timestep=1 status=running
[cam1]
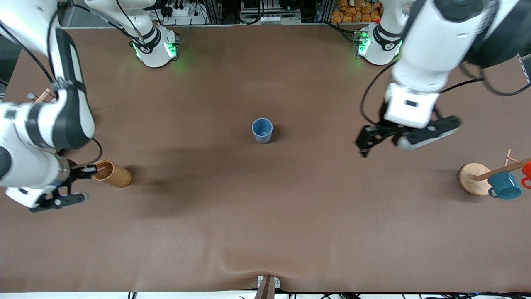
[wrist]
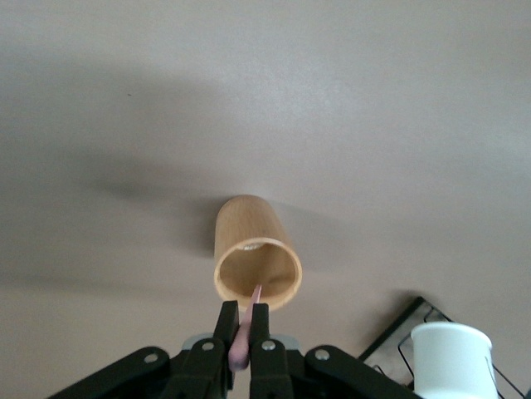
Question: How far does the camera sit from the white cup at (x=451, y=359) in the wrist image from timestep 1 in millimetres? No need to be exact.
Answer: 368

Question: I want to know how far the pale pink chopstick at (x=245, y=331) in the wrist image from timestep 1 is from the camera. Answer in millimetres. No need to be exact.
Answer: 140

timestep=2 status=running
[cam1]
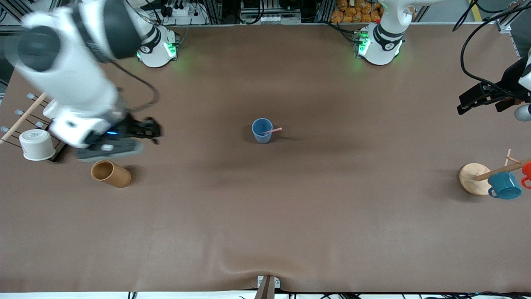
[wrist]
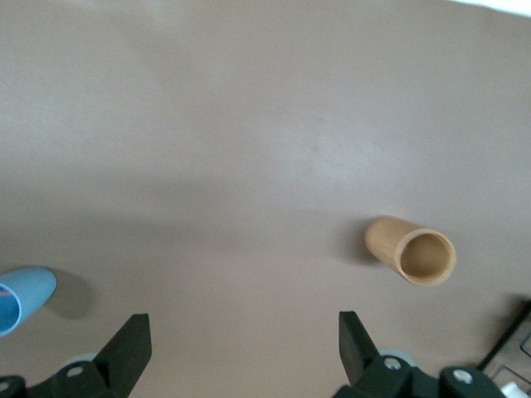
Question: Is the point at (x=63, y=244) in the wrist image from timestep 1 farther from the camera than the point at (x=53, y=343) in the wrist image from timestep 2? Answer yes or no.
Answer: No.

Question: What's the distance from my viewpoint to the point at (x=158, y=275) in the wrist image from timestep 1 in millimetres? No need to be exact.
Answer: 415

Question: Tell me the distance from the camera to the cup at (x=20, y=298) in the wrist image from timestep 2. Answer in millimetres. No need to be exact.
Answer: 441

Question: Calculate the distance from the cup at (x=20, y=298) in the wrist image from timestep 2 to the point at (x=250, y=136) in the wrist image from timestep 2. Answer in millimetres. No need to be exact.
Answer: 405

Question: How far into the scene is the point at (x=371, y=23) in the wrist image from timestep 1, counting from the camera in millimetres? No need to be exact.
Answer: 349

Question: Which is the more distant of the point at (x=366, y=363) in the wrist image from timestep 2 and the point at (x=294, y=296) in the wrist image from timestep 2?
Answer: point at (x=294, y=296) in the wrist image from timestep 2

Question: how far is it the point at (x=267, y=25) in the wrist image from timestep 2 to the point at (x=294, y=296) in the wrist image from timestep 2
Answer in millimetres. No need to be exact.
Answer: 449

